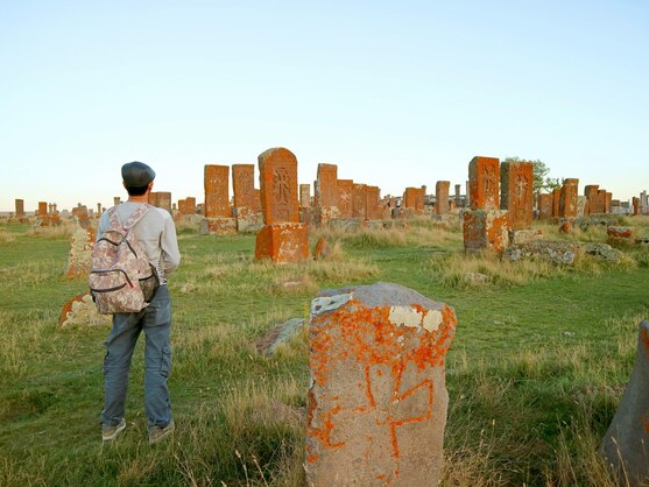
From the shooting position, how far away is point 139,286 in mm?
2685

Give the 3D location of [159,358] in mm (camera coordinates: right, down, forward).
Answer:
(-988, 685, 2845)

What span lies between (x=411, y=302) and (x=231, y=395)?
1.63 meters

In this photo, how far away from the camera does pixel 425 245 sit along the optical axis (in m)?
13.9

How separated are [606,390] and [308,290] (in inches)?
191

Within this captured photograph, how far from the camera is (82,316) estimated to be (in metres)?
5.27

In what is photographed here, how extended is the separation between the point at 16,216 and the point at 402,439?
1558 inches

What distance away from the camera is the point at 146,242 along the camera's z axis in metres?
2.79

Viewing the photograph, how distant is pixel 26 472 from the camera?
2.39m

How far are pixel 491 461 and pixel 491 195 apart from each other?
9.20m

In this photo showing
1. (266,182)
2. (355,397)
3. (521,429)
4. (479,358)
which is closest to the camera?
(355,397)

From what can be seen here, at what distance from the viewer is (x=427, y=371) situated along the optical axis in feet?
6.60

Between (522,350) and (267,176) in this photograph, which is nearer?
(522,350)

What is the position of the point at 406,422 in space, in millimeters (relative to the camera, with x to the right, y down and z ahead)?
(342, 751, 1998)

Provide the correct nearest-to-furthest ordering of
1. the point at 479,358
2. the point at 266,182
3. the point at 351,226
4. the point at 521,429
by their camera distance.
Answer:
1. the point at 521,429
2. the point at 479,358
3. the point at 266,182
4. the point at 351,226

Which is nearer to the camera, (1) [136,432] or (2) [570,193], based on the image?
(1) [136,432]

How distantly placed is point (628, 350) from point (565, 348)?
0.50 m

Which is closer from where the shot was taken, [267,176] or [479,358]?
[479,358]

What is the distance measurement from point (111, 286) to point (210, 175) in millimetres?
16376

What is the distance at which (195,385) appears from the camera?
3722 millimetres

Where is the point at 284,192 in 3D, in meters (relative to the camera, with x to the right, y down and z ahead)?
(-0.90, -1.14, 10.75)

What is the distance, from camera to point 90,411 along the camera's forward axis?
128 inches

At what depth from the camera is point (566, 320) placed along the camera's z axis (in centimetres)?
549
